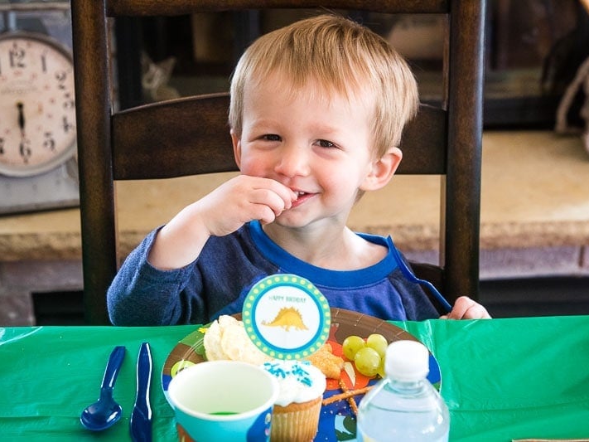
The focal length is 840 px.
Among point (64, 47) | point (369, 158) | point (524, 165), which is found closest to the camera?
point (369, 158)

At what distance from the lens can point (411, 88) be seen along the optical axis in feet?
3.94

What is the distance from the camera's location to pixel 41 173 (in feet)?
7.21

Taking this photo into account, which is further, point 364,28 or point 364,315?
point 364,28

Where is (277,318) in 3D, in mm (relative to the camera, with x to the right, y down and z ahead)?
(-15, 86, 738)

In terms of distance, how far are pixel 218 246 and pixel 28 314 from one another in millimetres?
1246

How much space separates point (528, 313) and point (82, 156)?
1587 mm

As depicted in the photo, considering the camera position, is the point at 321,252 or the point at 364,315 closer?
the point at 364,315

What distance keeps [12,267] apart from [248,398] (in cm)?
172

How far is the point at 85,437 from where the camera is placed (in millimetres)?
753

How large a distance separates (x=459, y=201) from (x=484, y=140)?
1616mm

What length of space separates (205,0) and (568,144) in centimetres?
184

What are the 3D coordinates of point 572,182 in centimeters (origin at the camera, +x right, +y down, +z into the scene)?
(80, -11, 241)

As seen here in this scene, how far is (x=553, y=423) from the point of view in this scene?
771 millimetres

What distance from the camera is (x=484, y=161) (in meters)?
2.61

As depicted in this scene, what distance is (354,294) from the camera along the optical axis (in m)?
1.19

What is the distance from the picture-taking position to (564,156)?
2.61m

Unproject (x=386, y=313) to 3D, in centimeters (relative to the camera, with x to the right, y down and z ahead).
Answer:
(13, 13, 118)

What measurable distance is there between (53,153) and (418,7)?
50.9 inches

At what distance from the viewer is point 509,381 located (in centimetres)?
85

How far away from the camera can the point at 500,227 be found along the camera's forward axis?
2.18m

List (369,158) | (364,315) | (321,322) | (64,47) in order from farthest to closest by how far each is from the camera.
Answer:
1. (64,47)
2. (369,158)
3. (364,315)
4. (321,322)
